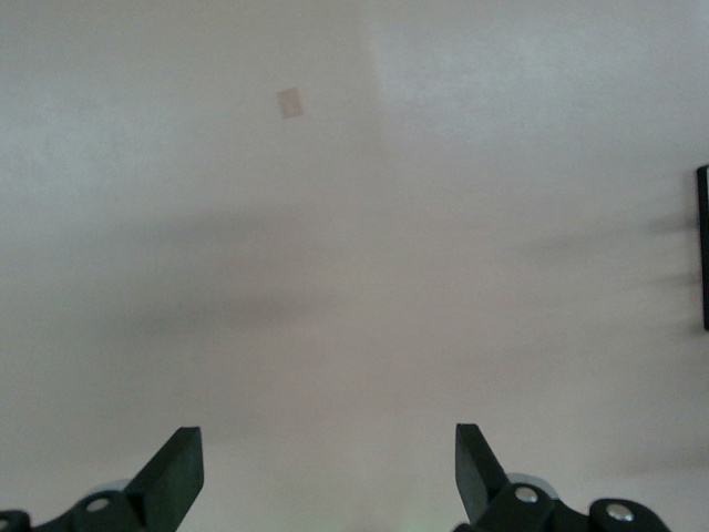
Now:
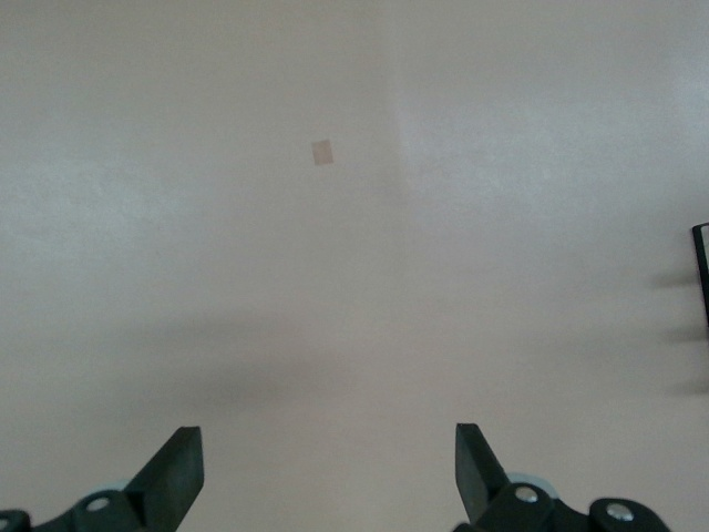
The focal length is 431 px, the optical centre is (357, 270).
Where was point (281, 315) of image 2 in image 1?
[263, 284]
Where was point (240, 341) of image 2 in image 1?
[223, 313]
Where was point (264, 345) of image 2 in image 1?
[247, 315]
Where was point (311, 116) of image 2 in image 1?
[274, 61]
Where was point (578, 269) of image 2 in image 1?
[574, 219]
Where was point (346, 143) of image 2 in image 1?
[316, 91]
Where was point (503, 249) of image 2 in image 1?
[494, 202]
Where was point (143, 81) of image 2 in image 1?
[69, 26]
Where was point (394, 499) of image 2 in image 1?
[389, 448]
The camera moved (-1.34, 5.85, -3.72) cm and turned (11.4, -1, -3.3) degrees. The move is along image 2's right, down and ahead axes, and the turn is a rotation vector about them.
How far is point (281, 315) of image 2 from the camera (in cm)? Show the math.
In image 1: (263, 284)
Lens distortion: small
With the camera's turn undone = (263, 284) rotated by (-11.4, 1, 3.3) degrees = (265, 366)
Disparity in y = 366 - 315 = 51 px
Pixels from centre = 366 - 270 = 96 px
Depth = (focal length * move down - pixels from centre * move ahead) / disparity = (431 * 5.85 - 96 * (-3.72)) / 51 = (2521.35 - (-357.12)) / 51 = 2878.47 / 51 = 56.4 cm
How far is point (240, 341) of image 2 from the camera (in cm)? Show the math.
In image 1: (223, 313)
Lens distortion: small
With the camera's turn undone = (223, 313) rotated by (-11.4, 1, 3.3) degrees = (221, 394)
Disparity in y = 394 - 341 = 53 px
Pixels from centre = 394 - 270 = 124 px
Depth = (focal length * move down - pixels from centre * move ahead) / disparity = (431 * 5.85 - 124 * (-3.72)) / 53 = (2521.35 - (-461.28)) / 53 = 2982.63 / 53 = 56.3 cm
